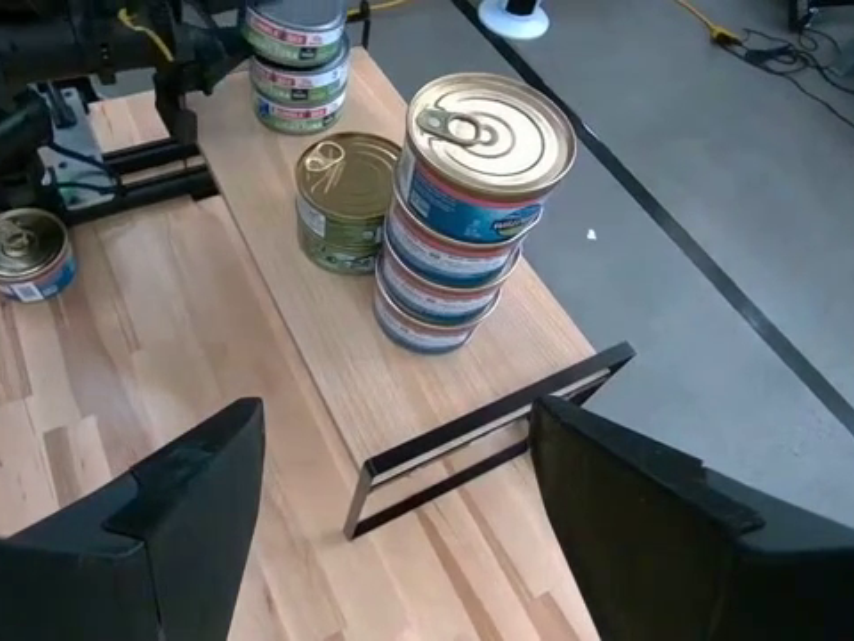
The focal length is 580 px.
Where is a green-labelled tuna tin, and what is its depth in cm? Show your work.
Position in the image: (294, 86)
Endpoints: (255, 88), (347, 66)
Size in the image = sqrt((347 - 255)^2 + (88 - 66)^2) = 95 px
Real size ≈ 7.9 cm
Depth = focal length * real size / size in the image = 580 * 7.9 / 95 = 48.2 cm
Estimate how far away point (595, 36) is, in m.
2.504
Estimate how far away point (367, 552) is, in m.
0.474
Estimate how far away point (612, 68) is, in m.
2.390
